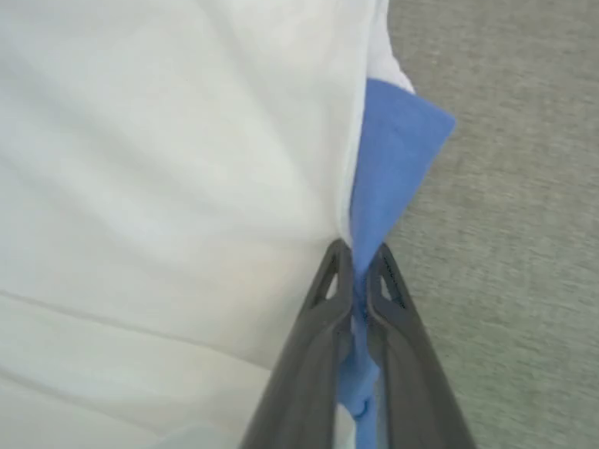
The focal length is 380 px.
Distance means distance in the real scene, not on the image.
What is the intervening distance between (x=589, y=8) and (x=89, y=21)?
0.476ft

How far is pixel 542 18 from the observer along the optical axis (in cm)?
9.9

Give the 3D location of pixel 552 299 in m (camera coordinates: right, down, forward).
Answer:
(0.070, 0.021, 0.098)

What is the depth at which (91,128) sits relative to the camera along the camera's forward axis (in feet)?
0.379

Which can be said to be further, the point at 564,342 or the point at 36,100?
the point at 36,100

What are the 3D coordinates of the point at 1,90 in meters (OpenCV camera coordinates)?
(-0.089, -0.040, 0.120)

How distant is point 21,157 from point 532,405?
0.541 ft

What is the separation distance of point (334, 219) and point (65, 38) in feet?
0.313

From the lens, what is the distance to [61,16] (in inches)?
4.57

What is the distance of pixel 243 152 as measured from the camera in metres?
0.109

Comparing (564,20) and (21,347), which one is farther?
(21,347)

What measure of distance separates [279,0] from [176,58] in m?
0.034

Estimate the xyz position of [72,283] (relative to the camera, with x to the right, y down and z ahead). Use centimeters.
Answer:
(-6.7, 1.7, 12.0)

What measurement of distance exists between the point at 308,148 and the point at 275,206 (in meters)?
0.018

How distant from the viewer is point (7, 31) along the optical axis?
0.119m

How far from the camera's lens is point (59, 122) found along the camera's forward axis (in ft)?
0.385

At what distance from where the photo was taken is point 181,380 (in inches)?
4.44

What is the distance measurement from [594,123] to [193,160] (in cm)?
11.3

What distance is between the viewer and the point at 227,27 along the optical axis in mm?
110

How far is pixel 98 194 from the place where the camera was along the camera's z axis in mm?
116
